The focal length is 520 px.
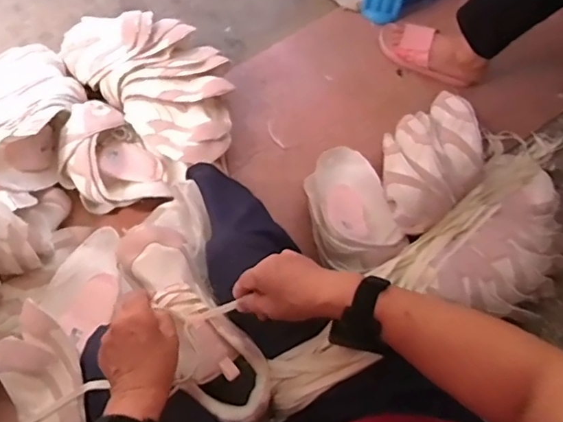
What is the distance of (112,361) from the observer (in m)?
0.490

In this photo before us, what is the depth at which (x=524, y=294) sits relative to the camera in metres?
0.910

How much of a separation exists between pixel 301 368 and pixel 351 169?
548mm

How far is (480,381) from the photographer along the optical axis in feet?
1.459

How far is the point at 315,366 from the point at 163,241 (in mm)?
231

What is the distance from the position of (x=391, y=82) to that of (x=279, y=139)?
300 mm

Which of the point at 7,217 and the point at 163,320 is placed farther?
the point at 7,217

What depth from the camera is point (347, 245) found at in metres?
0.929

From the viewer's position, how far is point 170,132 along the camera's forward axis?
0.992 meters

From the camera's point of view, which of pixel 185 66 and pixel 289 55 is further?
pixel 289 55

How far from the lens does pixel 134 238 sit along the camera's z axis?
61.2 centimetres

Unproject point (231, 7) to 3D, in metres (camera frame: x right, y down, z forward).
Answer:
(-0.126, -0.506, 1.279)

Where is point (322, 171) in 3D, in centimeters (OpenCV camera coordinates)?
(7.8, -7.7, 101.2)

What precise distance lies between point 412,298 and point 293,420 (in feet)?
0.774

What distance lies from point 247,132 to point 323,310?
0.684 meters

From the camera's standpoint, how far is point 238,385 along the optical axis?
0.640 meters

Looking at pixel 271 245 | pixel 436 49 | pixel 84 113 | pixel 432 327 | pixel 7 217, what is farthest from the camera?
pixel 436 49

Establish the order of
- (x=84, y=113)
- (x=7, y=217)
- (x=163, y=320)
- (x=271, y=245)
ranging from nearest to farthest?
1. (x=163, y=320)
2. (x=271, y=245)
3. (x=7, y=217)
4. (x=84, y=113)

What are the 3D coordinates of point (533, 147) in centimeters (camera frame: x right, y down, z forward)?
(55.1, -13.9, 116.9)

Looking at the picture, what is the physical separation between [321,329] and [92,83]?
0.762 metres

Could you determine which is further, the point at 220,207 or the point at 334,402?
the point at 220,207

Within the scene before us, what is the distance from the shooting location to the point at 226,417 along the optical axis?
22.69 inches

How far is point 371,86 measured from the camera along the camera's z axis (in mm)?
1188
